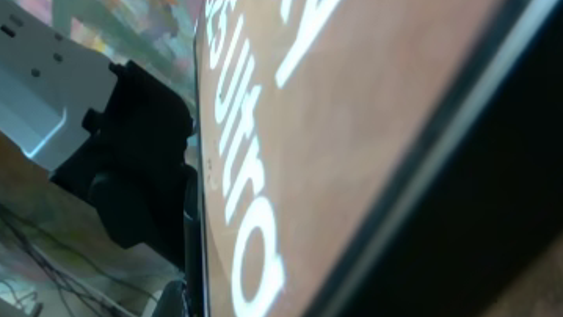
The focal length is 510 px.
**Can you tell how far the point at (105, 61) is from the camera? [cm] Roughly is fine. Write numbers in words.**
twenty-nine centimetres

**Out of the point at (19, 51) and the point at (7, 209), which is closer in?**
the point at (19, 51)

**The point at (167, 240) — depth? [cm] Roughly is fine. Write numbers in words.**
thirty-three centimetres

**How far away from the viewer does the point at (57, 244) sit? [cm] Roughly is fine. Write numbers in words.**
one hundred fifty-three centimetres

**i need the depth for the point at (87, 30)
[cm] Roughly is fine. Write numbers in words.**
one hundred two centimetres

**Give the depth of the point at (14, 135) relative to the camera. [cm] Roughly is fine. Write numbers in words.**
twenty-six centimetres

